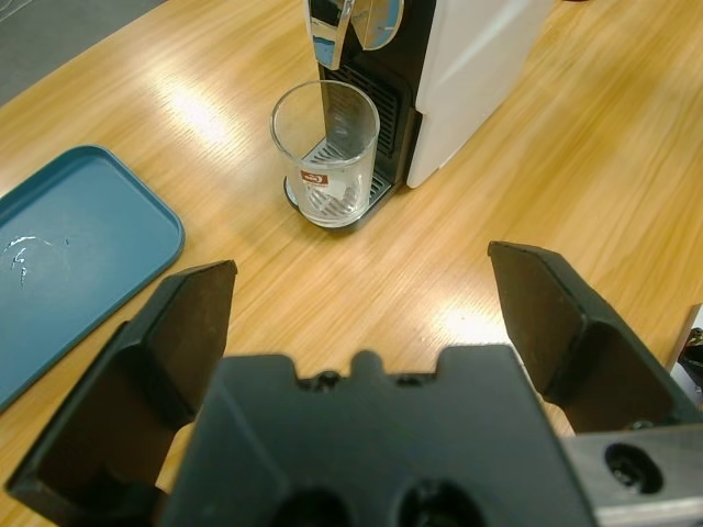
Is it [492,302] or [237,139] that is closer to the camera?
[492,302]

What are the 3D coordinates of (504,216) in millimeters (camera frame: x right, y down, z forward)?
(144, -67, 322)

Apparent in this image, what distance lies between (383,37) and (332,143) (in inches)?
4.90

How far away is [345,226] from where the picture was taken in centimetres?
29.1

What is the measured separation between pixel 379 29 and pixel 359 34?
0.014m

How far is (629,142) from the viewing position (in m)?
0.360

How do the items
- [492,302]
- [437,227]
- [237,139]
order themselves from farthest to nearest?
[237,139]
[437,227]
[492,302]

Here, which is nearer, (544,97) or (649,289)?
(649,289)

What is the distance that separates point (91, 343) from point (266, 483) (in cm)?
30.7

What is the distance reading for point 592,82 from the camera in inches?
15.26

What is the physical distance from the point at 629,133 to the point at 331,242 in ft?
1.190

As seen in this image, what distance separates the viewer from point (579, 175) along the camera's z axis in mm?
341

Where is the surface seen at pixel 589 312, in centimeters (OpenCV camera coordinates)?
(5.2, 0.6, 7.3)

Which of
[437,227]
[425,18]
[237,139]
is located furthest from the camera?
[237,139]

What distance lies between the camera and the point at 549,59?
0.398 m

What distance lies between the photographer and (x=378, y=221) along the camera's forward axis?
315 mm

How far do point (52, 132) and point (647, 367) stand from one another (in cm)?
50.2

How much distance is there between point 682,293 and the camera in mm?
302

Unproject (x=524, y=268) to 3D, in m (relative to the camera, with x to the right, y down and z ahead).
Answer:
(0.050, -0.005, 0.098)

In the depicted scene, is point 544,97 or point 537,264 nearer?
point 537,264

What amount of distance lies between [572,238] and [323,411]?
0.348 meters

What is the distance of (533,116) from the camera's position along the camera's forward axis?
365mm

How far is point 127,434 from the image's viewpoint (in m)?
0.070
